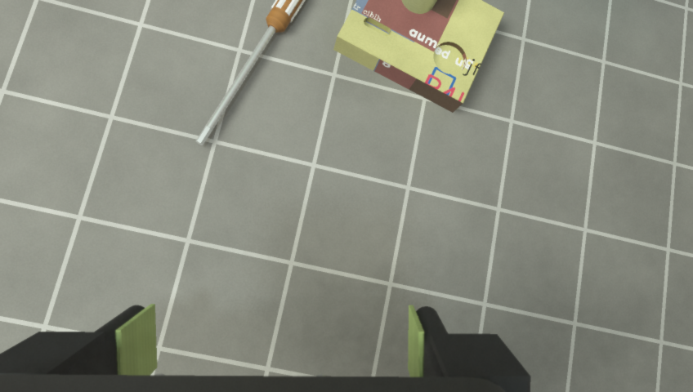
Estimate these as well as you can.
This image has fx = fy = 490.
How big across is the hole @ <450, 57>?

roughly 2cm

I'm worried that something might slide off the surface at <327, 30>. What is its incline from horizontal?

roughly 0 degrees

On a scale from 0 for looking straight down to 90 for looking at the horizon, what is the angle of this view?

roughly 13 degrees

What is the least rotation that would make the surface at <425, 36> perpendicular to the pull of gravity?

roughly 0 degrees

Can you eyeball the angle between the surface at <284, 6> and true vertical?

roughly 83 degrees

